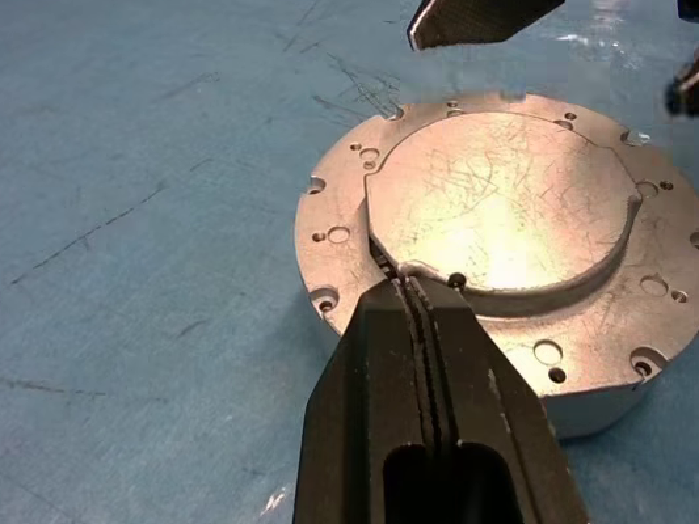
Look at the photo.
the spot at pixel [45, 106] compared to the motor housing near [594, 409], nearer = motor housing near [594, 409]
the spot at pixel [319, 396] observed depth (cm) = 6.9
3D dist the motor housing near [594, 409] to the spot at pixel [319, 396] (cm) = 6.5
